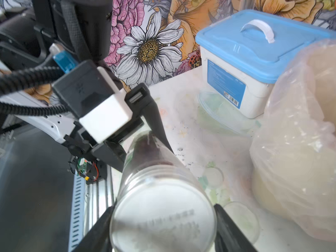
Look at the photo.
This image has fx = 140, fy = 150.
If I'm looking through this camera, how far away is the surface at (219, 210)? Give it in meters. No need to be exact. Looks like 0.09 m.
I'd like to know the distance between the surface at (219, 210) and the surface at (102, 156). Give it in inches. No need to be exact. Around 5 in, point to point.
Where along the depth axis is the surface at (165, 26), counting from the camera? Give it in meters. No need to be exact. Looks like 0.57 m.
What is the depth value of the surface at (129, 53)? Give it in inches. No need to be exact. 23 in.
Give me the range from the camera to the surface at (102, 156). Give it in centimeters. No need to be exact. About 16 cm from the camera.
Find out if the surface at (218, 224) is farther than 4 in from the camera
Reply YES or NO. NO.
